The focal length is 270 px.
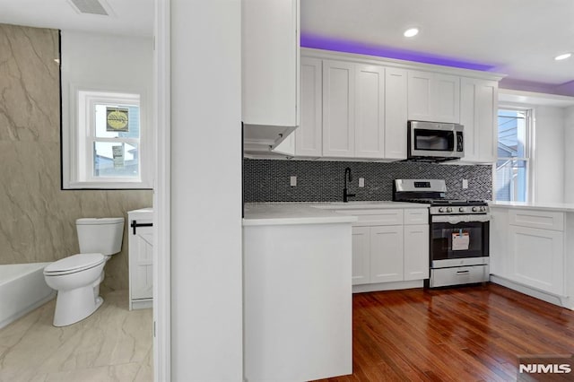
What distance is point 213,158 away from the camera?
4.09 feet

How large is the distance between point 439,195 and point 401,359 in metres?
2.50

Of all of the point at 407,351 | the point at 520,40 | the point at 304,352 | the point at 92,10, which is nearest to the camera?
the point at 304,352

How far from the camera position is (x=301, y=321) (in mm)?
1451

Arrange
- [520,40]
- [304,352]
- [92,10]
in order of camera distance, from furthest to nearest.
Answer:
[520,40] > [92,10] > [304,352]

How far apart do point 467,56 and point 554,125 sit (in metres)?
2.28

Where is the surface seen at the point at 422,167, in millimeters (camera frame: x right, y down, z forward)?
(1766, -309, 3562)

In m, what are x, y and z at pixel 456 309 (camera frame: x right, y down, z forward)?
(1.47, 1.04, 2.39)

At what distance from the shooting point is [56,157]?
107 inches

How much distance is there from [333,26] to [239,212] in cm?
231

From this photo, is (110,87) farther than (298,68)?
Yes

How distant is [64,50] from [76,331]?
2.60m

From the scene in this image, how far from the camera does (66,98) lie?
2719 mm

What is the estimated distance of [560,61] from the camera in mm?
3393

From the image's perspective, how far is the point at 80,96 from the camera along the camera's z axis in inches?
110

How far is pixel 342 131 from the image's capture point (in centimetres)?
298

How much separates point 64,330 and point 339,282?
2093 mm

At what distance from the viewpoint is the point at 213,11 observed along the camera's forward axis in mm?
1224

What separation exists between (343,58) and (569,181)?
4.16 meters

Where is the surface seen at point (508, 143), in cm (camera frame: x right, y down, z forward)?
(337, -73, 416)

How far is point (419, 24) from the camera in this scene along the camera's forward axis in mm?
2615

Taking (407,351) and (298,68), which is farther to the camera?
(407,351)

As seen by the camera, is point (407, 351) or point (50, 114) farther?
point (50, 114)
